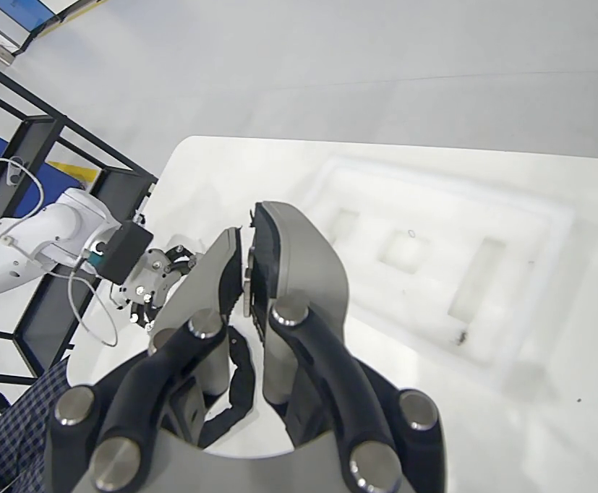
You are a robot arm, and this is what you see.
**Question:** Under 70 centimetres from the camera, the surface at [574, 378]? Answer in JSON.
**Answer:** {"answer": true}

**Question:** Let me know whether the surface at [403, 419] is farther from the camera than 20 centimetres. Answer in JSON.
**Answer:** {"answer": false}

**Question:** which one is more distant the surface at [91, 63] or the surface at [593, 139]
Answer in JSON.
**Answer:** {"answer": "surface at [91, 63]"}

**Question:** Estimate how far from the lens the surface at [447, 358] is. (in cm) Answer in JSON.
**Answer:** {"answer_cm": 38.8}

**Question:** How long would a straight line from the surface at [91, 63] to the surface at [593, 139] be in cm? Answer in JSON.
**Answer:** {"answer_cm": 353.0}

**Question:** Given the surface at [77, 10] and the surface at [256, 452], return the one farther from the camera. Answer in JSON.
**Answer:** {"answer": "surface at [77, 10]"}

